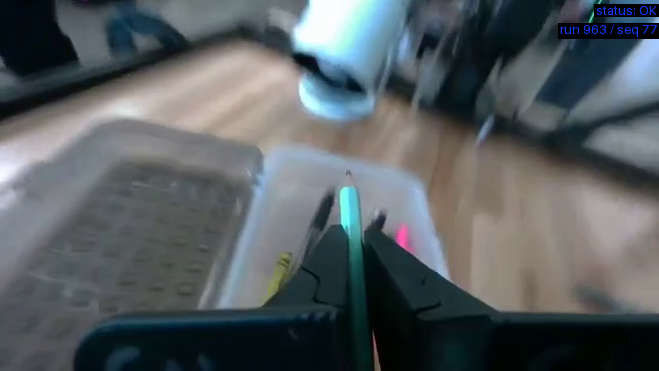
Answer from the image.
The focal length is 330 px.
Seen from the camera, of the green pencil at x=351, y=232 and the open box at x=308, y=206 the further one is the open box.
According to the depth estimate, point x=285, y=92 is 448 mm from the camera.
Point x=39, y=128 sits 282 mm from the camera.
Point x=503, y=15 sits 396 mm from the camera.
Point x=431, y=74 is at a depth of 503 mm.
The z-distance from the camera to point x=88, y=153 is 273 mm.
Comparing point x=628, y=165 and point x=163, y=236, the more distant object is point x=628, y=165.
